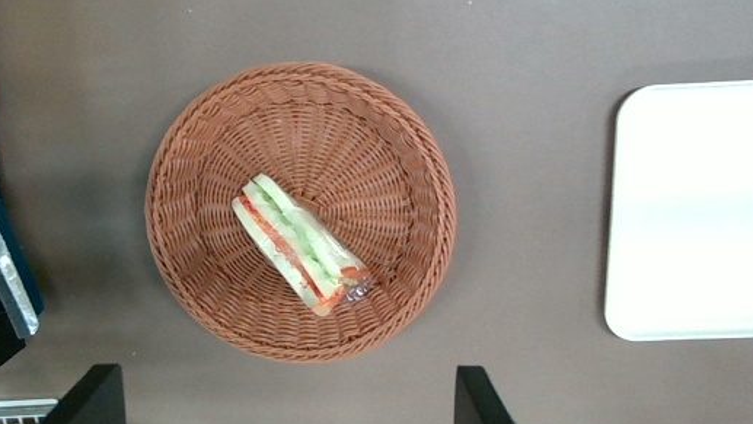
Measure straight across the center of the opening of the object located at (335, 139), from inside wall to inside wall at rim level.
10.8 inches.

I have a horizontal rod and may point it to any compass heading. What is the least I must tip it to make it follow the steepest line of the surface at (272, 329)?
55°.

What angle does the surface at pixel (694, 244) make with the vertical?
89°.

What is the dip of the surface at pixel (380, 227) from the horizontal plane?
4°.

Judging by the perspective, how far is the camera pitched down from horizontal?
74°.

